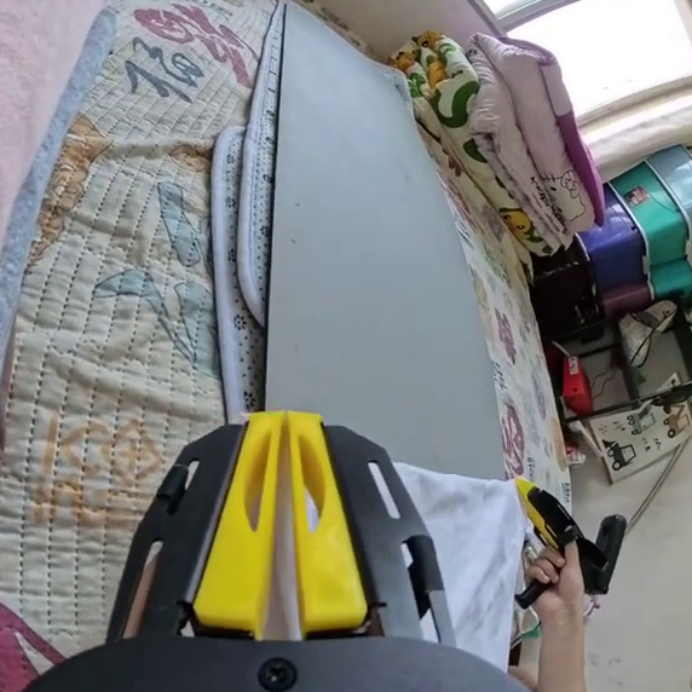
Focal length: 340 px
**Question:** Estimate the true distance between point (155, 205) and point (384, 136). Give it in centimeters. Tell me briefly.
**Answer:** The straight-line distance between point (155, 205) and point (384, 136) is 58.4 cm.

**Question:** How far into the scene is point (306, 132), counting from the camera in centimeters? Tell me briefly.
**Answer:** Judging by eye, point (306, 132) is 40.0 cm from the camera.

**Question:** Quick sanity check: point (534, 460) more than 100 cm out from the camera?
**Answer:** Nope

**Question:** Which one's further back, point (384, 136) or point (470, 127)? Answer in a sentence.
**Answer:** Of point (384, 136) and point (470, 127), the more distant from the viewpoint is point (470, 127).

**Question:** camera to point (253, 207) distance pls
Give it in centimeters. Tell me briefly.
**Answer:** Measured from the camera, point (253, 207) is 28.3 cm away.

